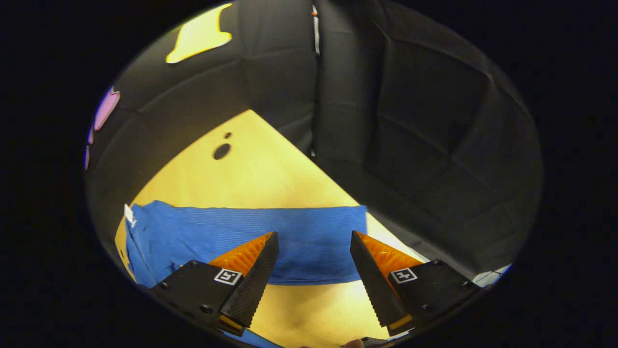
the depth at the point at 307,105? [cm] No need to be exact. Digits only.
58

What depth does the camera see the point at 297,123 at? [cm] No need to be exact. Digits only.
65

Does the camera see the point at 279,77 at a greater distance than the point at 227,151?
Yes

